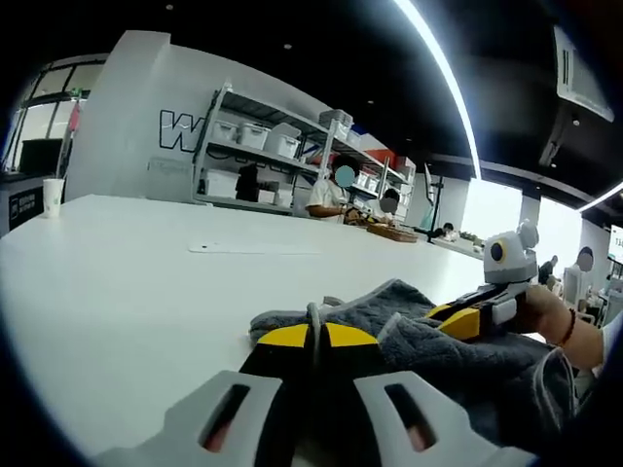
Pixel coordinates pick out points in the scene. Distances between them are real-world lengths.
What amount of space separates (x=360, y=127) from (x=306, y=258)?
162.13 inches

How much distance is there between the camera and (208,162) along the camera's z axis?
2179 millimetres

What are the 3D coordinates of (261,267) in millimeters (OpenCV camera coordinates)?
(-86, 53, 320)

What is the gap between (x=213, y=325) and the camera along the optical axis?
151 mm

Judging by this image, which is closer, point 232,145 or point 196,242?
point 196,242

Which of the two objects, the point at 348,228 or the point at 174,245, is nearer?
the point at 174,245

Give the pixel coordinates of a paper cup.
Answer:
(53, 197)

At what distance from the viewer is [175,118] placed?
66.73 inches

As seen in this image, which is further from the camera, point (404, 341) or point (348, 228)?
point (348, 228)

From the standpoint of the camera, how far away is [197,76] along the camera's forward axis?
1.637 metres

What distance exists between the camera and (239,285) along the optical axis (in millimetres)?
238

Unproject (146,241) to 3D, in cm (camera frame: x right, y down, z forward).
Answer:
(-28.9, 1.3, 26.6)

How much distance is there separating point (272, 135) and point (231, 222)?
1814 mm

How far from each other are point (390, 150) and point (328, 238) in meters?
4.808

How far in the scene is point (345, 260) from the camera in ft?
1.596

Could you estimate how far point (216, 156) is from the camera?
2217mm

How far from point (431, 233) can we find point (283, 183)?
1.930 metres

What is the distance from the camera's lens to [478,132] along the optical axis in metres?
2.560
